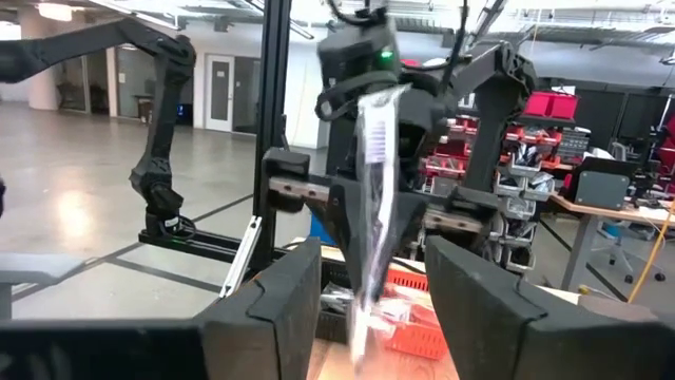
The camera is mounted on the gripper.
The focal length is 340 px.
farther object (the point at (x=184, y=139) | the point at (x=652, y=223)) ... point at (x=184, y=139)
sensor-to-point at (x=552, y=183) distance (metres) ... 1.93
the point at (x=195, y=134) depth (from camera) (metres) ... 5.37
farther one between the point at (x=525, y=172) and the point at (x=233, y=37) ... point at (x=233, y=37)
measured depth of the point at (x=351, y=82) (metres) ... 0.28
